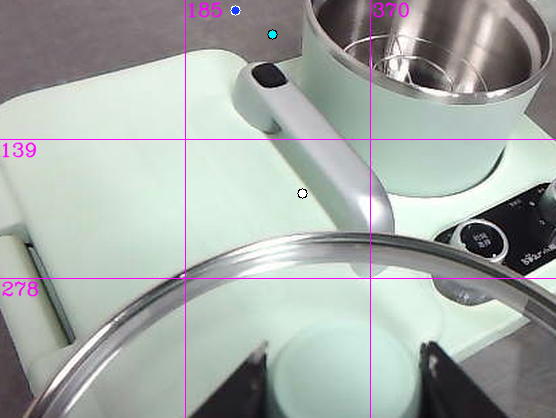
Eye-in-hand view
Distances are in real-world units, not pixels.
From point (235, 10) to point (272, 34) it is 0.049 meters.
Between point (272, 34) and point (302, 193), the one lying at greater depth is point (272, 34).
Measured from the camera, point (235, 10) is 0.608 meters away.
